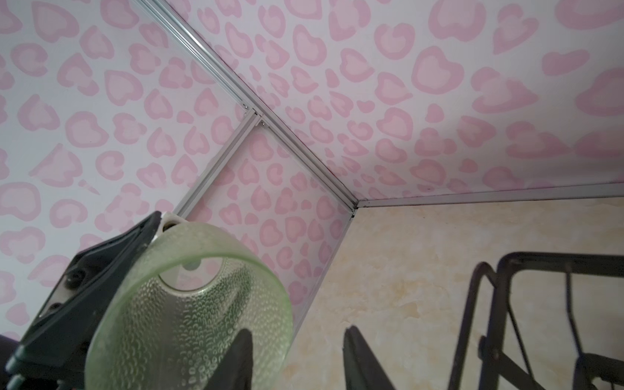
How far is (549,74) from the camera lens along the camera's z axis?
32.6 centimetres

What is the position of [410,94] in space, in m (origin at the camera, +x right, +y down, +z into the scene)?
(0.165, -0.159, 0.438)

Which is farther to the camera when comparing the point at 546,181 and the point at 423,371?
the point at 546,181

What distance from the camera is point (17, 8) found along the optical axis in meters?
0.44

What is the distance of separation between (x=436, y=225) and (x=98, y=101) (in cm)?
74.4

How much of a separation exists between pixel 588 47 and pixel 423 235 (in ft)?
1.11

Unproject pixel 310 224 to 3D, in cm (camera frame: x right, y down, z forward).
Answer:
(-0.7, 8.6, 75.9)

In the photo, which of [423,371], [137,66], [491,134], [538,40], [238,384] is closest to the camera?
[238,384]

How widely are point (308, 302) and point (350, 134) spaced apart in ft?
1.53

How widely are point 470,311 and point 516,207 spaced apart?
401 millimetres

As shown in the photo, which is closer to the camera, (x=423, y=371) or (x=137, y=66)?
(x=423, y=371)

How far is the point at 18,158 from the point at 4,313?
10.54 inches

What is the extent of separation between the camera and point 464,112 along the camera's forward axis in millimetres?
416

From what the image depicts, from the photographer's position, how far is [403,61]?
15.85 inches

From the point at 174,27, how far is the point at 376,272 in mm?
700

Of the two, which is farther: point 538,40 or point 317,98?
point 317,98

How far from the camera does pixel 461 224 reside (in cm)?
49.0

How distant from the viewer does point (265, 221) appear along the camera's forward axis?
68.4cm

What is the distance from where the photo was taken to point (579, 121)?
348mm

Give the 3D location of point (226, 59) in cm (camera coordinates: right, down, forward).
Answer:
(-21.2, -31.0, 60.2)

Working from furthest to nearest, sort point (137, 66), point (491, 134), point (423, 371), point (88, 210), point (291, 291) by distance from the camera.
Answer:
point (291, 291), point (137, 66), point (88, 210), point (491, 134), point (423, 371)

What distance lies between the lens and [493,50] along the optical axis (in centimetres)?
33.6

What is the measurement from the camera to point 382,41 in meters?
0.40
